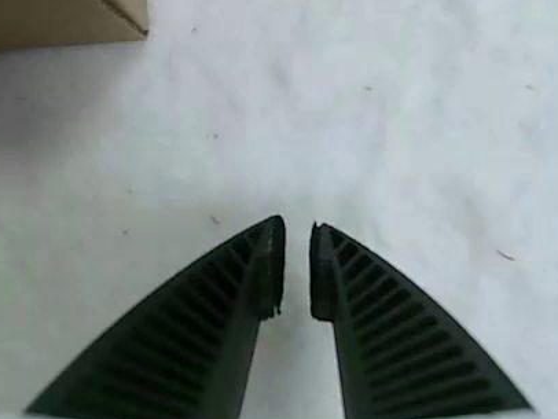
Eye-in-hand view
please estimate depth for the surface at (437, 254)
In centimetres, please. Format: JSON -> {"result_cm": 15.8}
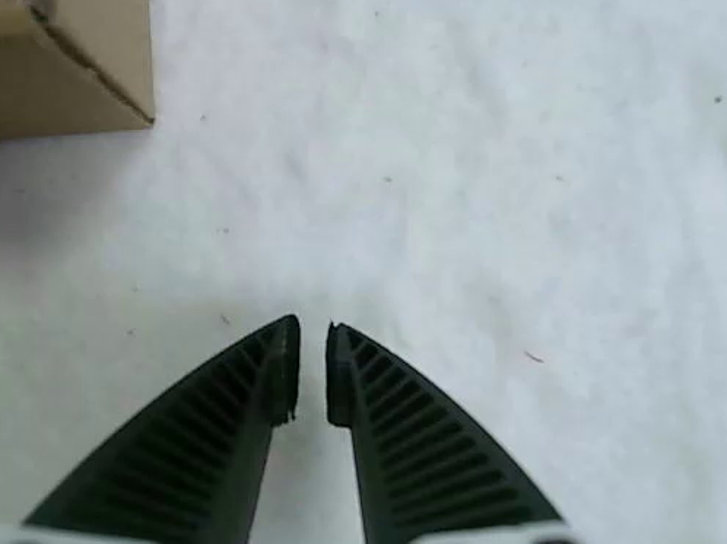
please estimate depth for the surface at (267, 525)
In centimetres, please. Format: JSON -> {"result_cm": 15.5}
